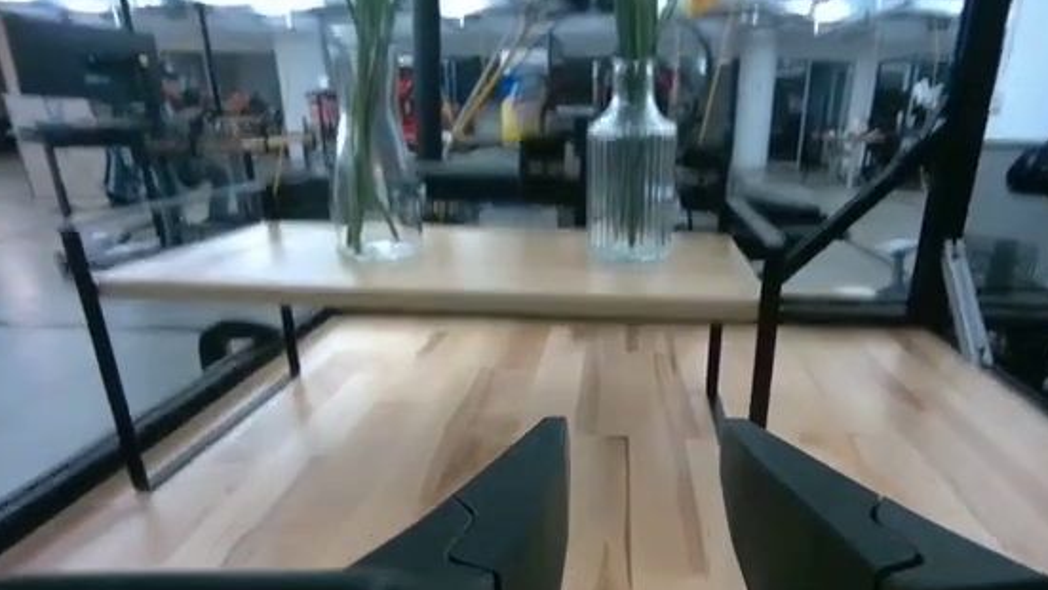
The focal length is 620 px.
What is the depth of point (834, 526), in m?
0.07
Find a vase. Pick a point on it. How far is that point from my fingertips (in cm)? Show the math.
Where the fingertips would meet: at (648, 445), depth ≈ 11.0 cm
Vase: at (634, 208), depth ≈ 45.9 cm
Forward = object depth − fingertip depth = 45.9 − 11.0 = 34.9 cm
Right of the fingertips ≈ 2.2 cm
Down from the fingertips ≈ -11.5 cm
Straight-line distance = √(forward² + right² + down²) = √(34.9² + 2.2² + (-11.5)²) = 36.8 cm
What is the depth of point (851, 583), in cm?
6.3
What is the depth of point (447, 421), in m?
0.46
